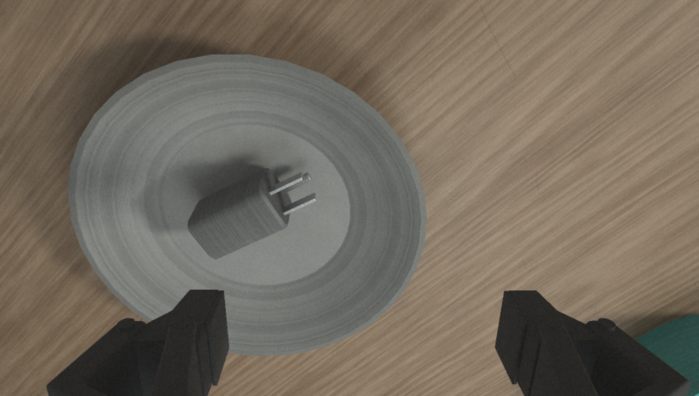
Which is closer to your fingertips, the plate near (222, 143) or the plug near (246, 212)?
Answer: The plug
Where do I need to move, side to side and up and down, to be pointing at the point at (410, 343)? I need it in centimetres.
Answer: Right 3.9 cm / down 10.9 cm
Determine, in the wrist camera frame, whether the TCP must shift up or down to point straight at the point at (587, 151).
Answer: Up
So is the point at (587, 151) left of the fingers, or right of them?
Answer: Right
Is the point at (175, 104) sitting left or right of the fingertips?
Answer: Left
